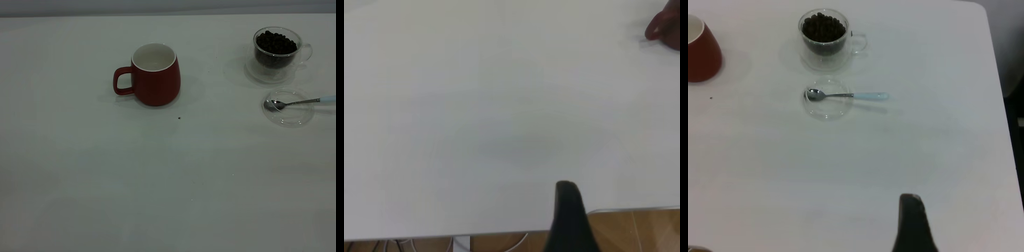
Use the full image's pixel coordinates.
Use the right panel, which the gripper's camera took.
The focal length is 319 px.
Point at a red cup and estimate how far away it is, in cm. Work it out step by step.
Location: (702, 50)
Edge pixels: (705, 23), (705, 80)
Size in the image = 80 - 23 = 57 px
Actual size ≈ 9.9 cm
Distance = focal length · actual size / size in the image = 319 · 9.9 / 57 = 55.4 cm
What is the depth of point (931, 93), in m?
0.575
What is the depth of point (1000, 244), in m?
0.450
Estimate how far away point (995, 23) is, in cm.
86.6
